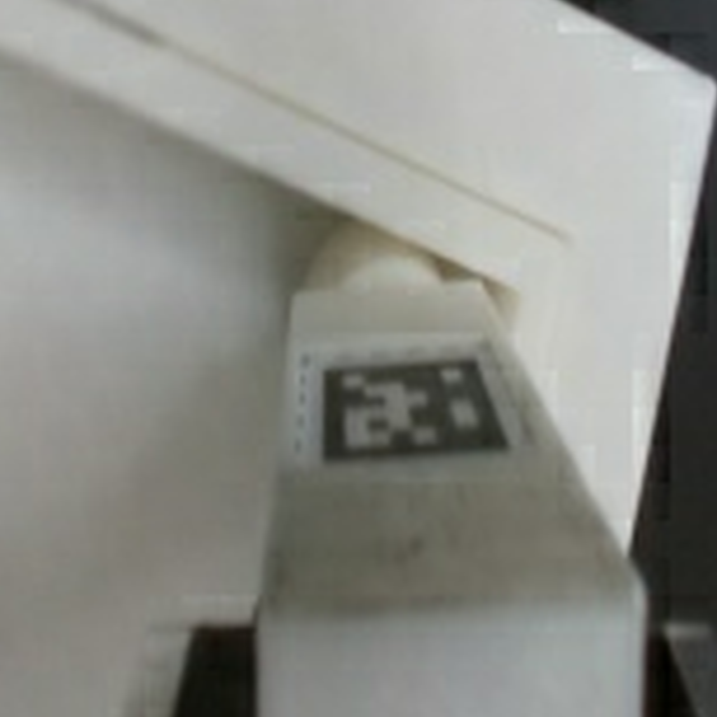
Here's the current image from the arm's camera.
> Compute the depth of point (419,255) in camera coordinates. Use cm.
It's roughly 12.8 centimetres from the lens.
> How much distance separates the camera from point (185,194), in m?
It's about 0.147 metres away.
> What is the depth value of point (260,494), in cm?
I'd say 15.8 centimetres.
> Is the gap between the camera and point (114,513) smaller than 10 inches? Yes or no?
yes
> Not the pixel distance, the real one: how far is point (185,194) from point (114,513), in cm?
I'd say 4.1 centimetres.
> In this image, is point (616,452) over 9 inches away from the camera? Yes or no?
no
